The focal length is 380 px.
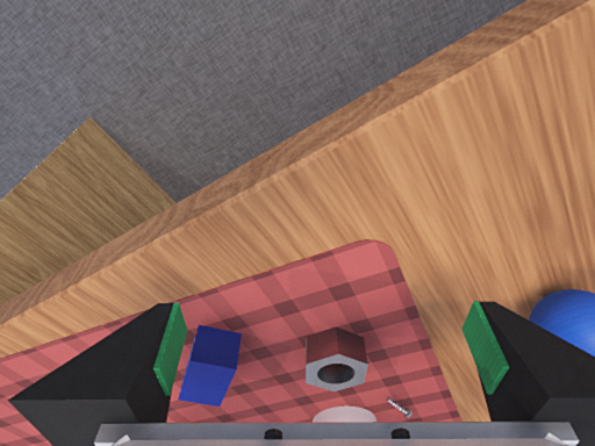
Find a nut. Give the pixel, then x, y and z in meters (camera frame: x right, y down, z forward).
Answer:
(335, 351), at (0.019, 0.066, 0.197)

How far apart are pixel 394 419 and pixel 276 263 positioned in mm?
174

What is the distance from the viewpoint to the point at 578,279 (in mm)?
186

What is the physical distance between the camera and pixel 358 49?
0.845 metres

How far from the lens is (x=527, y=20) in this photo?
12.7 centimetres

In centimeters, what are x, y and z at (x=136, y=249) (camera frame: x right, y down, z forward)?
(-7.5, 1.2, 17.8)

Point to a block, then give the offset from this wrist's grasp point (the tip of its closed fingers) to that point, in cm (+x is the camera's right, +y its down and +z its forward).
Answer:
[210, 366], offset (-5.4, 3.7, 4.6)

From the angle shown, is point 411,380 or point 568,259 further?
point 411,380

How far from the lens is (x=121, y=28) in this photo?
0.820 m

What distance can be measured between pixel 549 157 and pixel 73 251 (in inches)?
31.46

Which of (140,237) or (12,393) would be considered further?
(12,393)

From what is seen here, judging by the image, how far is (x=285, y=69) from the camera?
0.871 meters

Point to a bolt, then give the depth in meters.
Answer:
(401, 408), 0.256 meters

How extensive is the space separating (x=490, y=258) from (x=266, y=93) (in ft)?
2.665

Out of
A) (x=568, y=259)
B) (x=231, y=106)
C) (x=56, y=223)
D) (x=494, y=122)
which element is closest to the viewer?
(x=494, y=122)

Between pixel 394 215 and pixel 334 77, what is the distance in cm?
79.4

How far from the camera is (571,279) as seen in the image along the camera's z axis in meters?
0.186

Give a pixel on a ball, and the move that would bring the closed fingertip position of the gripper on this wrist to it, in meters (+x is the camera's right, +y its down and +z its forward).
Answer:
(568, 317), offset (0.108, 0.006, 0.021)

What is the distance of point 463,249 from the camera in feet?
0.572

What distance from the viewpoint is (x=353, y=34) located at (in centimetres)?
82.7

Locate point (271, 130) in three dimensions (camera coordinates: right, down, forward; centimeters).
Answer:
(-6.6, -23.2, 96.4)
